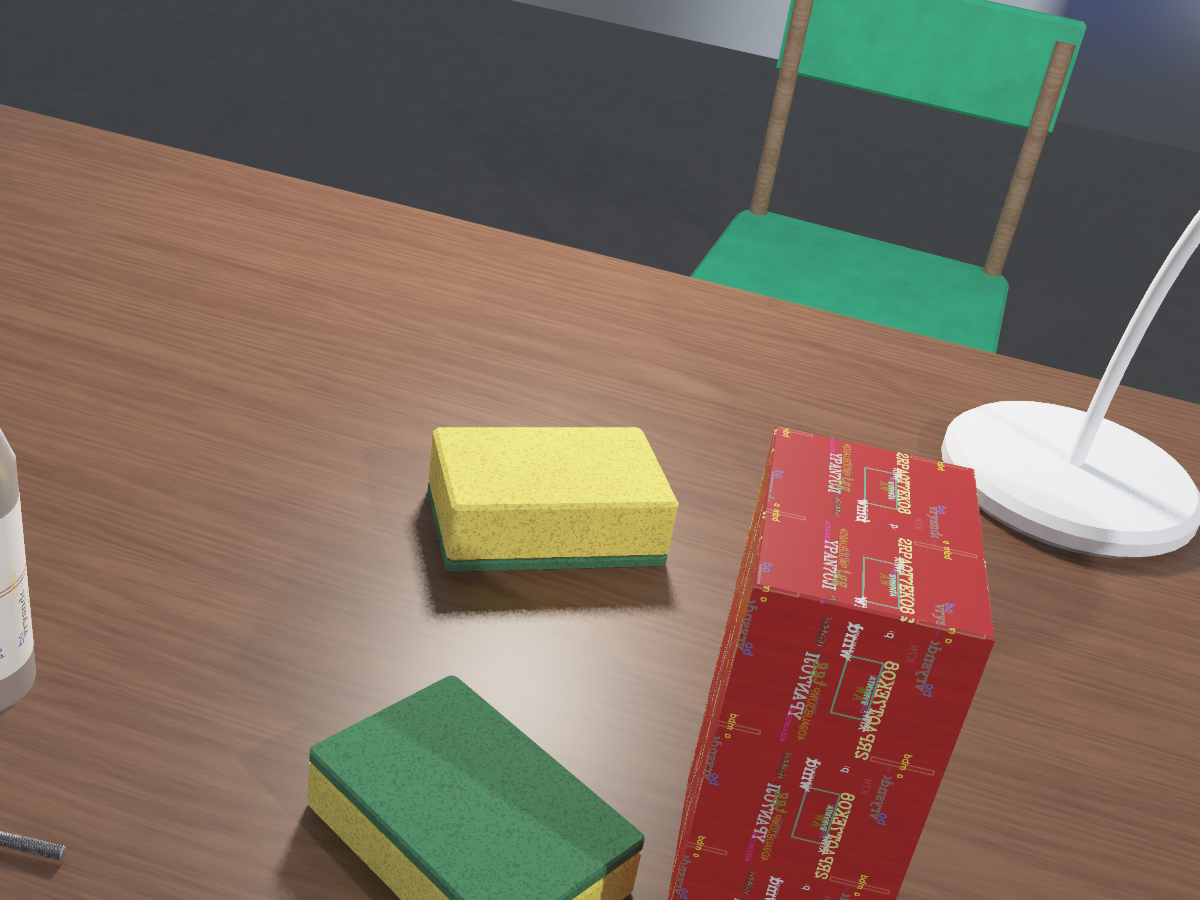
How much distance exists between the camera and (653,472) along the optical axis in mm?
662

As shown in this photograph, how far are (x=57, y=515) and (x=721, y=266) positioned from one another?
1450mm

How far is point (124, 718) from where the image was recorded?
525 mm

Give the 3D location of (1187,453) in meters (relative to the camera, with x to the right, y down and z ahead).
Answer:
(0.366, 0.002, 0.845)

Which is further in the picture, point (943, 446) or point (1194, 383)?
point (1194, 383)

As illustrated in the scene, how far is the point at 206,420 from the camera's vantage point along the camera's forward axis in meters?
0.71

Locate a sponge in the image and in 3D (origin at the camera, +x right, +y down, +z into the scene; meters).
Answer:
(467, 806), at (-0.046, 0.125, 0.474)

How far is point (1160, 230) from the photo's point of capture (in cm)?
383.7

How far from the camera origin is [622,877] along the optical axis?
0.47 metres

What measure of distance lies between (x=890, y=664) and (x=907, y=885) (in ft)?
0.55

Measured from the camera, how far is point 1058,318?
3.19 metres

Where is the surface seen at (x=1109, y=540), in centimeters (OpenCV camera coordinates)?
(27.0, 4.8, 71.6)

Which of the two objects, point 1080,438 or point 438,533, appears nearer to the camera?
point 438,533

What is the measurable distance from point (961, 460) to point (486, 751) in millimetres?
376

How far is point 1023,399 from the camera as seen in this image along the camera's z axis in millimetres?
875

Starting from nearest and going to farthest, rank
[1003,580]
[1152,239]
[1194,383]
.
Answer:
1. [1003,580]
2. [1194,383]
3. [1152,239]

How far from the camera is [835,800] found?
413 mm

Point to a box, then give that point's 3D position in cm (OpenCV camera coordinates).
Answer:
(836, 676), at (6.8, 6.5, 39.0)

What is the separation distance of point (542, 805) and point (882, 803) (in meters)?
0.13
